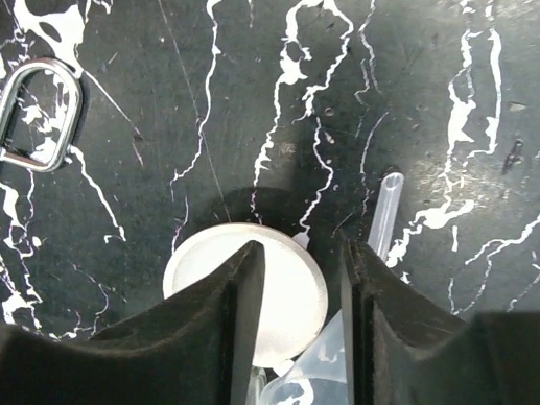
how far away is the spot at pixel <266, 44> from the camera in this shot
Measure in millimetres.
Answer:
I'd estimate 166 millimetres.
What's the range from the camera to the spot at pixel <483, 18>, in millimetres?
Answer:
146 millimetres or so.
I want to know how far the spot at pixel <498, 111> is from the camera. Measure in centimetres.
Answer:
About 15.6 centimetres.
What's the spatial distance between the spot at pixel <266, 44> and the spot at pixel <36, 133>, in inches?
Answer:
4.1 inches or so.
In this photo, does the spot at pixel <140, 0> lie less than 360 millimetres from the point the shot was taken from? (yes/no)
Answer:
Yes
